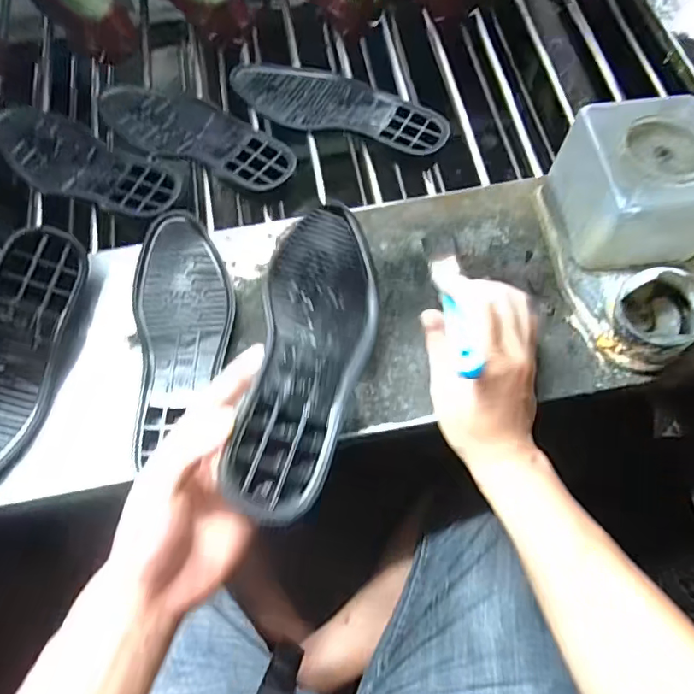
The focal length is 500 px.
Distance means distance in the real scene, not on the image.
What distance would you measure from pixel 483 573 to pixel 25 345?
1.646ft

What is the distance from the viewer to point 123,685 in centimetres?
30.4

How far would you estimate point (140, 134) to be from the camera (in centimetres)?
60.4

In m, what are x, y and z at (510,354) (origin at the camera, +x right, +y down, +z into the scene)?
(0.122, 0.005, 0.375)

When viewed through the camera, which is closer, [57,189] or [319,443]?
[319,443]

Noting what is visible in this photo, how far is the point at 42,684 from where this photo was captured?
30.4cm

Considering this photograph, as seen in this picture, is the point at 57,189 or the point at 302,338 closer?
the point at 302,338

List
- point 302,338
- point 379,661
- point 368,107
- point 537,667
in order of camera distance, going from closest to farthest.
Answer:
point 302,338 < point 537,667 < point 379,661 < point 368,107

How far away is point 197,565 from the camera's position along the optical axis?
1.084 feet

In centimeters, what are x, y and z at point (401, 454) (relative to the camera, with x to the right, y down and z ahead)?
(7.7, 15.2, 71.1)

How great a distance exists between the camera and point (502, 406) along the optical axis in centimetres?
37.8

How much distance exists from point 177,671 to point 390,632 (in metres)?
0.222

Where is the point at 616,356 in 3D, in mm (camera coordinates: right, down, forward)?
(234, 9, 436)

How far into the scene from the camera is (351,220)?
1.478 ft

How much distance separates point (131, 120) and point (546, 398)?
56.6cm

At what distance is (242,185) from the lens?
0.551 metres

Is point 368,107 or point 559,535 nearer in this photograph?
point 559,535

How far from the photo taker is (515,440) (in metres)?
0.387

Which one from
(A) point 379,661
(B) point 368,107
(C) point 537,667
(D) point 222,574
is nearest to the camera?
(D) point 222,574

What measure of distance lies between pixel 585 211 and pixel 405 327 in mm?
182

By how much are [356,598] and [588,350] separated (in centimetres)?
45.7

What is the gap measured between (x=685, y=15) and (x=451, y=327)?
1.904ft

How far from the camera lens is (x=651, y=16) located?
0.629 m
